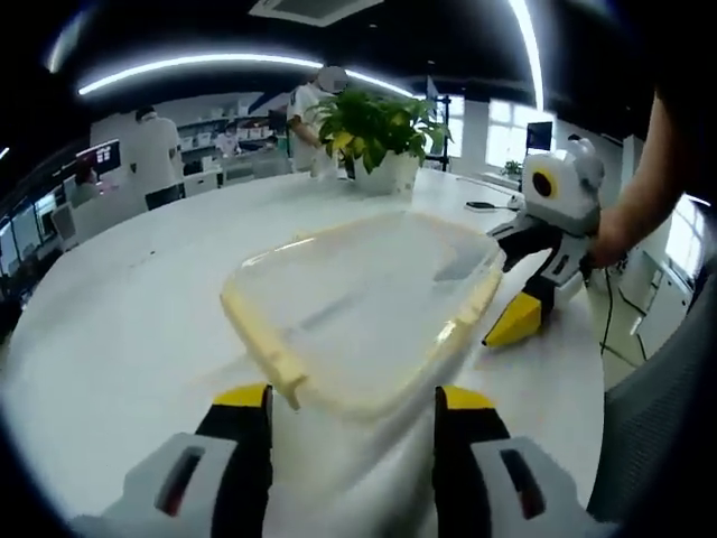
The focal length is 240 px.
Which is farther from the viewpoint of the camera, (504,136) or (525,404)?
(504,136)

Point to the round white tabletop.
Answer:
(134, 325)

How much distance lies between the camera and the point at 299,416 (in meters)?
0.117

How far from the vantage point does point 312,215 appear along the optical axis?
429 mm

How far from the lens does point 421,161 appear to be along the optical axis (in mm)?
611

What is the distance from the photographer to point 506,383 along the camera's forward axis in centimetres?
13.1

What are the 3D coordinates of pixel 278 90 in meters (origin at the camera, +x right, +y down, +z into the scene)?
(-1.866, -4.555, 4.175)

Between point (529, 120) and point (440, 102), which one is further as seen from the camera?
point (529, 120)

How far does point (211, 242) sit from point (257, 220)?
0.113 meters

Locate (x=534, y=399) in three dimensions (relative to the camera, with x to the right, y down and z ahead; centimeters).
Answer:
(12.8, 8.7, 11.5)

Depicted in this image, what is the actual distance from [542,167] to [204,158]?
214.11 inches

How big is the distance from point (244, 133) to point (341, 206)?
5.458m

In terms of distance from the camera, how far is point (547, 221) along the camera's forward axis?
6.80 inches

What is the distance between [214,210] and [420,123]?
0.569 meters

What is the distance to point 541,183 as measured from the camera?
0.150m

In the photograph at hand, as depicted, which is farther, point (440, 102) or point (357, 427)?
point (440, 102)

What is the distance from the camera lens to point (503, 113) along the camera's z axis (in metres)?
3.540

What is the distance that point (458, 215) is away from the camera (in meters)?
0.482

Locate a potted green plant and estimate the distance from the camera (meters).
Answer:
(378, 138), 0.523 meters
